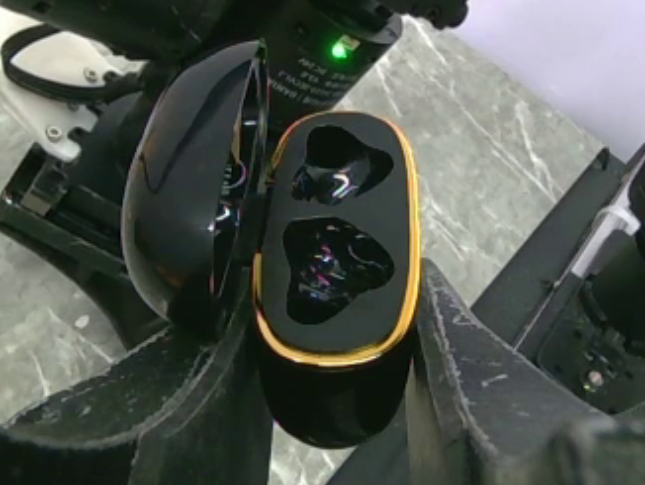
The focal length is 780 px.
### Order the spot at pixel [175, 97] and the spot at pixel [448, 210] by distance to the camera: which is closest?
spot at pixel [175, 97]

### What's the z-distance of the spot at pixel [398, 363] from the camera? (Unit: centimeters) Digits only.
10.6

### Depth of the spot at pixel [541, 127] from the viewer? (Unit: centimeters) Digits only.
69.5

